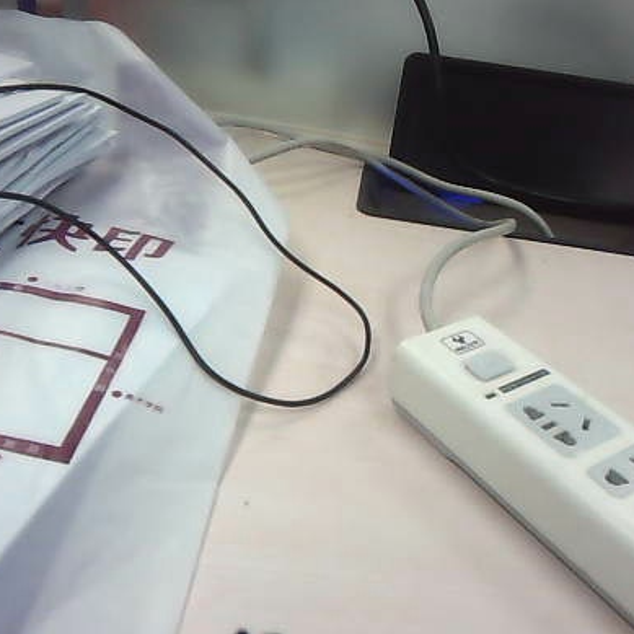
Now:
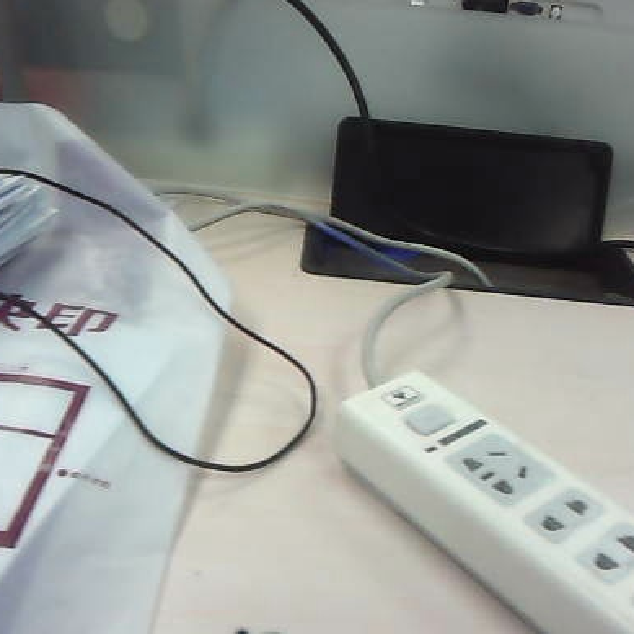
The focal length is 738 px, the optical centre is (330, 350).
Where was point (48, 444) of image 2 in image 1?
[103, 364]
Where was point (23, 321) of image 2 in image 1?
[81, 242]
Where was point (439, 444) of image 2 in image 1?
[499, 391]
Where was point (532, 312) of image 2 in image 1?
[596, 266]
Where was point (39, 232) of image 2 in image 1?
[98, 153]
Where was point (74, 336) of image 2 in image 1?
[130, 260]
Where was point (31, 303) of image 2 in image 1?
[89, 225]
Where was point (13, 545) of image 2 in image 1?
[67, 460]
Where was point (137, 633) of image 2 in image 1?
[186, 555]
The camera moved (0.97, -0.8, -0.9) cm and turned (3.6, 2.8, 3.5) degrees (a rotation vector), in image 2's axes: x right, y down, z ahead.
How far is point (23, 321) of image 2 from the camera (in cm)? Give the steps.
Same point in image 1: (81, 242)
Lens distortion: small
Corrected for the turn = (81, 242) rotated by (-3.6, -2.8, -3.5) degrees = (37, 304)
Shift in y = 304 - 321 = -17 px
Pixels from centre = 304 - 350 = -46 px
Depth = (focal length * move down - pixels from centre * move ahead) / shift = (738 * (-0.8) - (-46) * (-0.9)) / (-17) = (-590.4 - 41.4) / (-17) = -631.8 / (-17) = 37.2 cm
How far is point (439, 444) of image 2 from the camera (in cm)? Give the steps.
Same point in image 1: (499, 391)
Lens distortion: small
Corrected for the turn = (499, 391) rotated by (-3.6, -2.8, -3.5) degrees = (466, 428)
Shift in x = 466 - 439 = 27 px
Pixels from centre = 466 - 330 = 136 px
Depth = (focal length * move right - pixels from centre * move ahead) / shift = (738 * 0.97 - 136 * (-0.9)) / 27 = (715.86 - (-122.4)) / 27 = 838.26 / 27 = 31.0 cm
